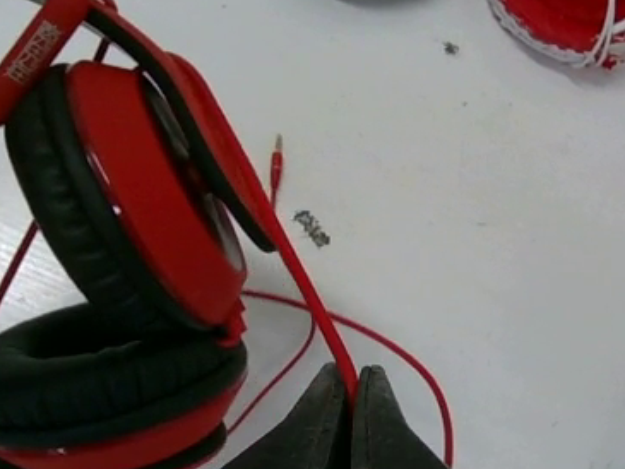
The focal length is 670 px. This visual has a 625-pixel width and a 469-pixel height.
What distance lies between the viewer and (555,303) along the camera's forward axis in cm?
44.5

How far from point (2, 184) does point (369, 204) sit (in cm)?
22.9

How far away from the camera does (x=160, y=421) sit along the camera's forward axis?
207 millimetres

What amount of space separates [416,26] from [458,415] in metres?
0.274

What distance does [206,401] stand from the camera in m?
0.216

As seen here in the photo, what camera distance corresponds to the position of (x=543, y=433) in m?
0.421

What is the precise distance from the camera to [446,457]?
0.413 meters

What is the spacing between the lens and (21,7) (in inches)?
18.41

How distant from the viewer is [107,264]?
0.198 metres

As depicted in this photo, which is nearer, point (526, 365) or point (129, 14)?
point (526, 365)

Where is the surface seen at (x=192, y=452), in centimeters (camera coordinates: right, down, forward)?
(-4.0, 7.3, 22.4)

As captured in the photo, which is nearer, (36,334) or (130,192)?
(130,192)

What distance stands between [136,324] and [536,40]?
1.226 feet

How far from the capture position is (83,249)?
19.6 cm

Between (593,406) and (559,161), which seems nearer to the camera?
(593,406)

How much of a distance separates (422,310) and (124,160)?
279mm

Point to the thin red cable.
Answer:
(303, 290)

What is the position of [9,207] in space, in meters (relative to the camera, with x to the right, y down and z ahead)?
(-0.185, -0.015, 0.434)
